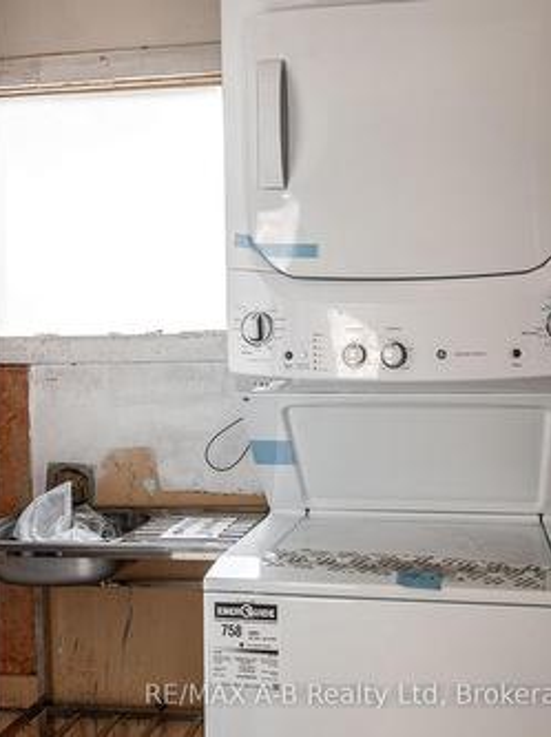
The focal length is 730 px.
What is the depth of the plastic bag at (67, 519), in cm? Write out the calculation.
Opposite edges: (13, 529), (112, 529)
Actual size ≈ 27.4 cm
Size in pixels = 112 − 13 = 99 px
Depth = focal length × actual size ÷ size in pixels = 730 × 27.4 ÷ 99 = 202.0 cm
